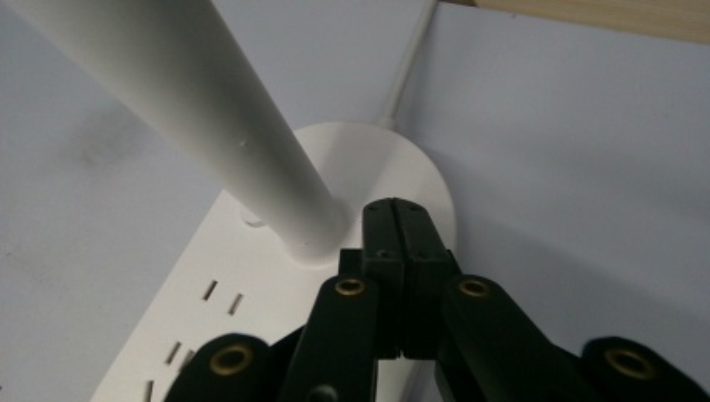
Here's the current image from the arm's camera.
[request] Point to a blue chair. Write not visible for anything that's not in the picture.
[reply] not visible
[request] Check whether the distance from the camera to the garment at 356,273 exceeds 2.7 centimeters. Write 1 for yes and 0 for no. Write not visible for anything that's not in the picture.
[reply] not visible
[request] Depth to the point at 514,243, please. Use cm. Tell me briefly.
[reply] 14.9 centimeters, roughly.
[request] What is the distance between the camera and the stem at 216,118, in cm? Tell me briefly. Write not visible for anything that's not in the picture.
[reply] Roughly 6.5 centimeters.
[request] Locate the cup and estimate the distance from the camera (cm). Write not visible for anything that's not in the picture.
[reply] not visible
